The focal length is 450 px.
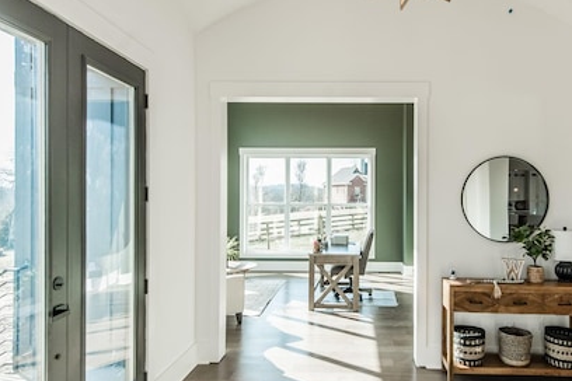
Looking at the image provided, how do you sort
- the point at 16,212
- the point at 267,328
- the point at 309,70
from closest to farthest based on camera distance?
the point at 16,212 < the point at 309,70 < the point at 267,328

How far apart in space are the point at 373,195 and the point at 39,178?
7.16 m

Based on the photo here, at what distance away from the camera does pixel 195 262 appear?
4.03 metres

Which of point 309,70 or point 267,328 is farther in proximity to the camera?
point 267,328

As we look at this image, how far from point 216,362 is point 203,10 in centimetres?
296

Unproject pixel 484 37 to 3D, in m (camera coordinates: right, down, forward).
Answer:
(1.70, -1.31, 3.69)

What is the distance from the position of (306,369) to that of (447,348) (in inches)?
46.7

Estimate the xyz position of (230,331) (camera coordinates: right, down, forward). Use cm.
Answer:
(-58, 153, 496)

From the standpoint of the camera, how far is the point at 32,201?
7.13ft

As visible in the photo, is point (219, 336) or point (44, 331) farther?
point (219, 336)

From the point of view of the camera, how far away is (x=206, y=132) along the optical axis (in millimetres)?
4054

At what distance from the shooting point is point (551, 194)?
3.56 metres

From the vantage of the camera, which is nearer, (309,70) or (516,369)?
(516,369)

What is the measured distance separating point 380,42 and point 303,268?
580 cm

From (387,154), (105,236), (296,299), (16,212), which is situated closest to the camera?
(16,212)

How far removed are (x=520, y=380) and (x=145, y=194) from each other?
126 inches

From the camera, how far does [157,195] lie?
10.9 ft

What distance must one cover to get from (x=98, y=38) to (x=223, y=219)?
195cm

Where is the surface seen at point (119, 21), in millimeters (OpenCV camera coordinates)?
(-960, -994, 2829)

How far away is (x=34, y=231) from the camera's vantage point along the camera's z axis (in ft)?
7.14

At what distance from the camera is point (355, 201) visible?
8.99m

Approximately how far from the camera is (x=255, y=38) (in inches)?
157

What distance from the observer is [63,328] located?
231 centimetres
